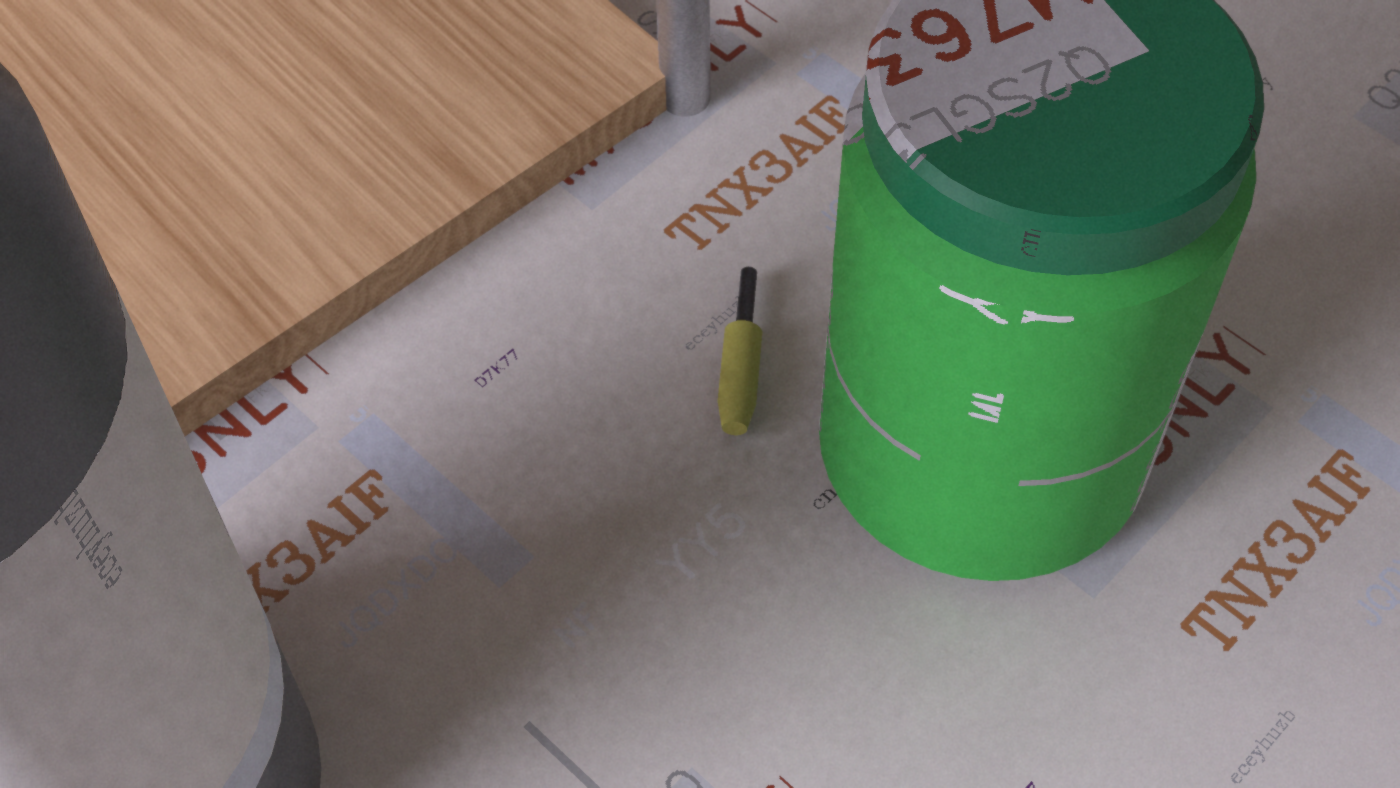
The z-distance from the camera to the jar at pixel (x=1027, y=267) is 312 mm.
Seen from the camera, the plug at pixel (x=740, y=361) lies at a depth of 426 mm.
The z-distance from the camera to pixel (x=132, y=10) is 483 mm.
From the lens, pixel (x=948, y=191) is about 307 mm away.
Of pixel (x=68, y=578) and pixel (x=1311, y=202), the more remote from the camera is pixel (x=1311, y=202).
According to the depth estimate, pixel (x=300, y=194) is 449 mm from the camera.
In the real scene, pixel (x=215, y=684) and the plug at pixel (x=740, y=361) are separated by 158 mm, point to point.
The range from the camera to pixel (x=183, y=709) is 300 mm.
